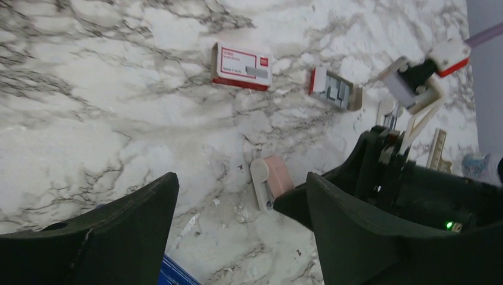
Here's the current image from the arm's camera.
Ignoring sideways offset, the little red-and-white cardboard box at [242, 65] is ahead of the fingertips along the gripper's pointing direction by 166 mm.
To grasp the staples at [333, 90], the jaws have to slide right.
In camera coordinates, the staples at [333, 90] have a depth of 350 mm.
